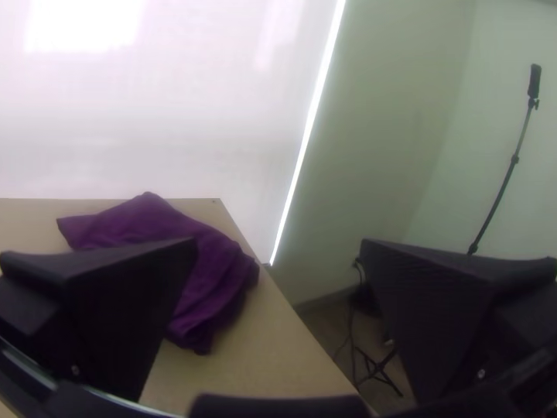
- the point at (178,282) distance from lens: 9.0 cm
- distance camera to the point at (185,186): 73.3 cm
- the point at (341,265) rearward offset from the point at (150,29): 89.2 cm
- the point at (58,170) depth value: 51.9 cm
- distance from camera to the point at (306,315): 140.5 cm
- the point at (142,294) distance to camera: 6.7 cm
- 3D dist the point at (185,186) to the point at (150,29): 44.4 cm
